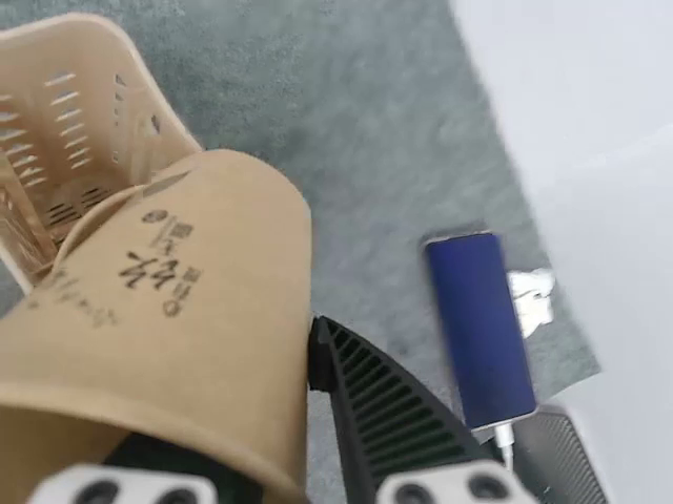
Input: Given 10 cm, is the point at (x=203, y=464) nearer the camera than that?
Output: Yes
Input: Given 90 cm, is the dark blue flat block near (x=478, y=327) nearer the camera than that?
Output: Yes
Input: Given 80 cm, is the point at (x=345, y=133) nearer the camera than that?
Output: Yes
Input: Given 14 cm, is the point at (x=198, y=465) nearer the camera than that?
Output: Yes
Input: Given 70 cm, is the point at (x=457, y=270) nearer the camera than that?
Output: Yes
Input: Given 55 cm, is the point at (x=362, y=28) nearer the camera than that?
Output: Yes
